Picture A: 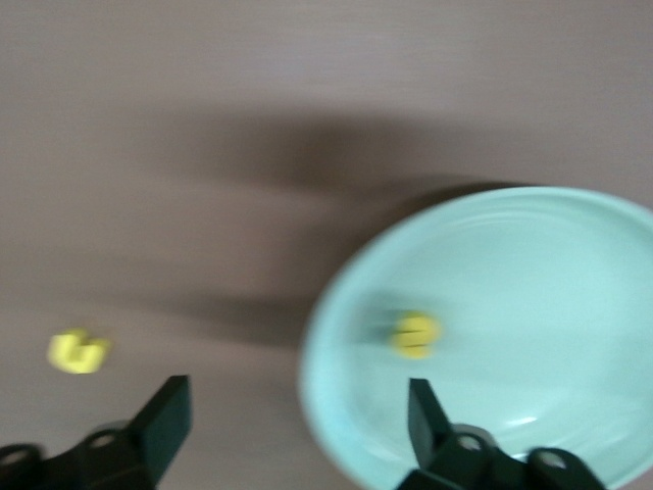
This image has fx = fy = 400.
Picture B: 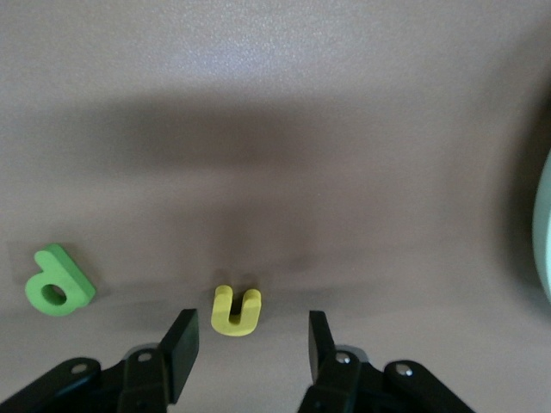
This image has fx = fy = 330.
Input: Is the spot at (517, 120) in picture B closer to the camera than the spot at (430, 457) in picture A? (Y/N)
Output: N.
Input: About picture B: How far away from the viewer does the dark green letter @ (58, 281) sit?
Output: 149 millimetres.
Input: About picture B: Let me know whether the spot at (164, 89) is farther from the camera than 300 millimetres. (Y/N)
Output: N.
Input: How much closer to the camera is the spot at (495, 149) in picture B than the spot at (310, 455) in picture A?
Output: 102 millimetres.
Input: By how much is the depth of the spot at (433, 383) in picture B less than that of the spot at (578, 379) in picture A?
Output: 116 millimetres.
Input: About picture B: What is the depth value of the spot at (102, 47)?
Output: 126 millimetres.
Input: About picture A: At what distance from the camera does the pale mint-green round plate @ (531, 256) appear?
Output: 192 millimetres.
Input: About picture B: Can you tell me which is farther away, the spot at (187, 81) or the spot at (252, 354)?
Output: The spot at (252, 354).
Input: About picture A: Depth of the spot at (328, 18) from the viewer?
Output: 168 millimetres.
